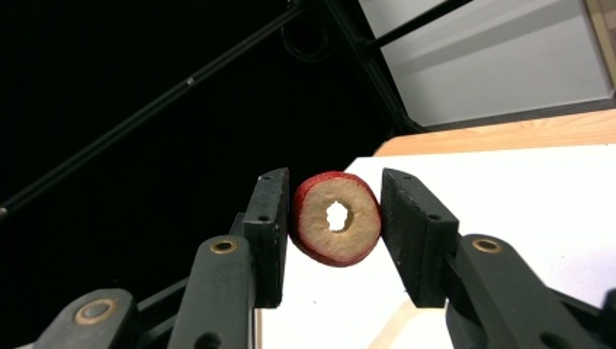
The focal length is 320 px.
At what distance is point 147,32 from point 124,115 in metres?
0.33

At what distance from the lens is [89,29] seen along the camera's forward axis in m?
1.10

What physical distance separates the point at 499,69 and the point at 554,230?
55.66 inches

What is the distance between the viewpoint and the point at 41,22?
3.420ft

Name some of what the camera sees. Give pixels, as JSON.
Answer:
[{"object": "cored strawberry slice", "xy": [336, 217]}]

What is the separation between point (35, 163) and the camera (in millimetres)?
1050

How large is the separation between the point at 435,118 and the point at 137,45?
1.51m

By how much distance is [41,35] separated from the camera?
1044 mm

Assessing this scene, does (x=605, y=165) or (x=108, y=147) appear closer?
(x=605, y=165)

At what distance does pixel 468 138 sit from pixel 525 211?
23.1 cm

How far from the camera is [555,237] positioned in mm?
263

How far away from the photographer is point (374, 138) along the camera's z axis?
1.72 metres

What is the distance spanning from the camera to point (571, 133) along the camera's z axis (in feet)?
1.22

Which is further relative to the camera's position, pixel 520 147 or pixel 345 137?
pixel 345 137

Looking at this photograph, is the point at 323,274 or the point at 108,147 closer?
the point at 323,274

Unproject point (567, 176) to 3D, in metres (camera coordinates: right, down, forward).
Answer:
(0.253, 0.003, 0.306)

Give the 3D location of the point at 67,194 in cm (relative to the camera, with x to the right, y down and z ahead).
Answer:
(-83.2, 6.9, 108.6)

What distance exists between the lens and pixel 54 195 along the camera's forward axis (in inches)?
42.08
